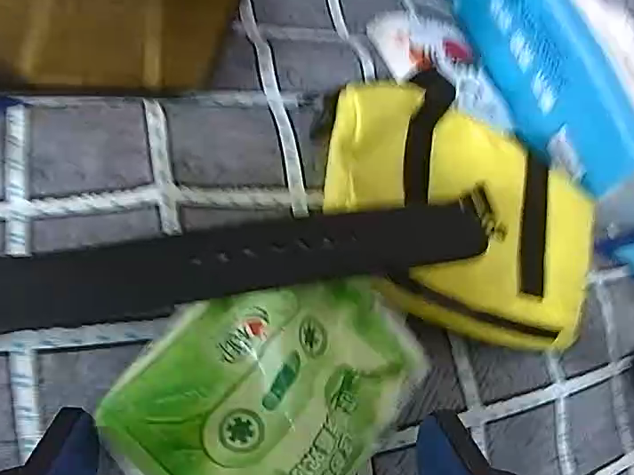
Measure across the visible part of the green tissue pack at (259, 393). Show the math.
True size ~ 5.4 cm
Edges: (169, 324), (360, 470)
Size in the image = sqrt((360 - 169)**2 + (470 - 324)**2) = 240 px
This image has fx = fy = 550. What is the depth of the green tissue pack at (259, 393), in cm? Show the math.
Distance = focal length * true size / size in the image = 550 * 5.4 / 240 = 12.4 cm
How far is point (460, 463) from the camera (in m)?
0.090
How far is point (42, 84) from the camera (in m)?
0.153
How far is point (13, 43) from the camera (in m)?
0.134
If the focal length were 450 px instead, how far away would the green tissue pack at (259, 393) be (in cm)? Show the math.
Distance = focal length * true size / size in the image = 450 * 5.4 / 240 = 10.1 cm
